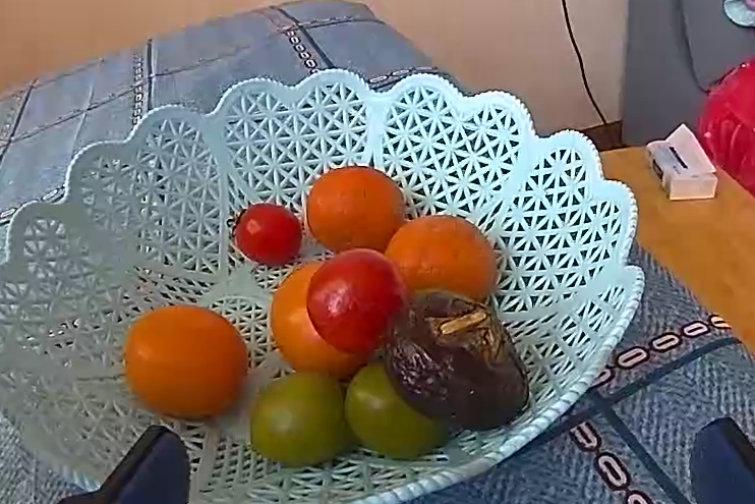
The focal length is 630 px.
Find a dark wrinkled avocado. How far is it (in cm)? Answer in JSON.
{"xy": [459, 359], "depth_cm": 14.6}
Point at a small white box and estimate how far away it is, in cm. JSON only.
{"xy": [686, 174], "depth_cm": 101.1}
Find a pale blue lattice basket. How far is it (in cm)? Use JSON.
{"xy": [111, 230], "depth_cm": 22.7}
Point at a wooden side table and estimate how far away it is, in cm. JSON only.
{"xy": [742, 261], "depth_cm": 90.9}
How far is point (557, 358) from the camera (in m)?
0.180
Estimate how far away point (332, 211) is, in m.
0.238
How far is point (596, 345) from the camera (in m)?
0.159
